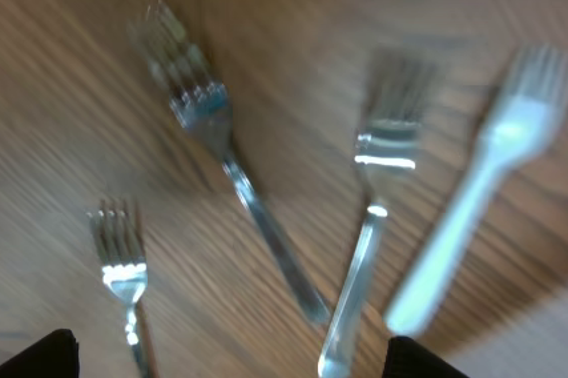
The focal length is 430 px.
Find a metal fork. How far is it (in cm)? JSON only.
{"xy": [174, 57], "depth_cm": 20.1}
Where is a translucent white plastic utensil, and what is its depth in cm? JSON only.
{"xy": [527, 112], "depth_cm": 19.1}
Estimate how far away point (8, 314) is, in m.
0.260
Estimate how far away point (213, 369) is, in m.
0.266
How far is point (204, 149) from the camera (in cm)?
21.6
